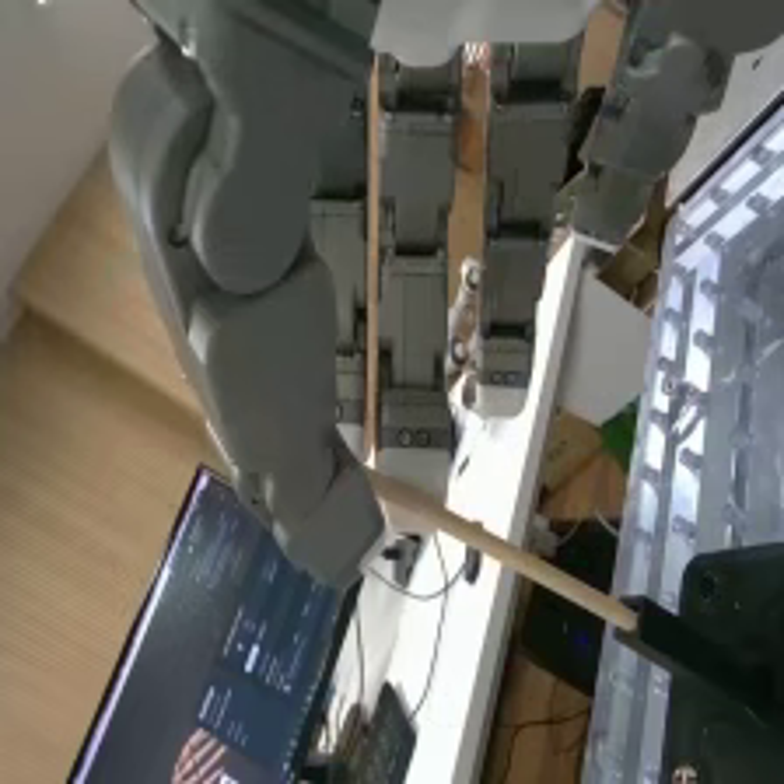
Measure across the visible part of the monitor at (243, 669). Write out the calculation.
Real span ~ 33.1 cm
Opposite edges: (133, 623), (324, 703)
Span in the image = sqrt((324 - 133)**2 + (703 - 623)**2) = 207 px
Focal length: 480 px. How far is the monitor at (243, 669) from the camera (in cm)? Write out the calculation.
Distance = focal length * real span / span in the image = 480 * 33.1 / 207 = 76.8 cm
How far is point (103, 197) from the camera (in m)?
2.51
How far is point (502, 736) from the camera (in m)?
1.64
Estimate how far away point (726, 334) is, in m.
0.23
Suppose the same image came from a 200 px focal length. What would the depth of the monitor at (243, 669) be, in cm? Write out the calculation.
Distance = focal length * real span / span in the image = 200 * 33.1 / 207 = 32.0 cm
